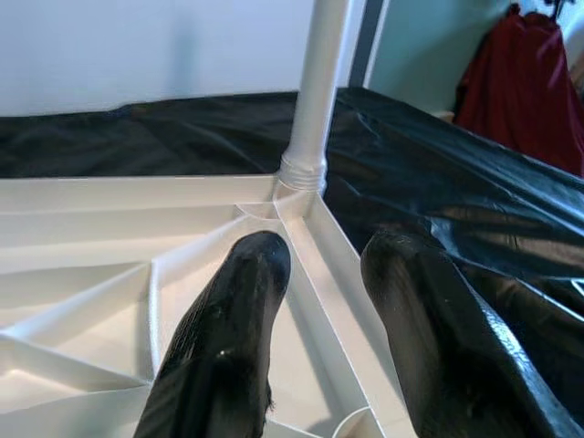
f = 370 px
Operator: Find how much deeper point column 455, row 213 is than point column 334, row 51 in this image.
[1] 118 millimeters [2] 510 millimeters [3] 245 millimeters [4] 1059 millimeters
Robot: 1
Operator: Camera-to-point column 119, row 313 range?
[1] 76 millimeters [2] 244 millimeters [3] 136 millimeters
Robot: 2
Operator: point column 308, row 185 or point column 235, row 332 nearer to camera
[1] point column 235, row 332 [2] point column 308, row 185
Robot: 1
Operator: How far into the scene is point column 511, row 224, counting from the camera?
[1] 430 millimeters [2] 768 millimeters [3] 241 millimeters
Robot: 1
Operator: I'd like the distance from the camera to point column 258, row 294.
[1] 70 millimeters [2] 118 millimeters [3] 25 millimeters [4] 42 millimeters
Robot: 1
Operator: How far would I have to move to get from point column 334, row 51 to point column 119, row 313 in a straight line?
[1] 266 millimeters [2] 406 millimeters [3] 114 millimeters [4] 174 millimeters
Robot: 1
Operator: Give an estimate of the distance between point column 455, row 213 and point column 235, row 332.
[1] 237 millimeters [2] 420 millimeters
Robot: 2
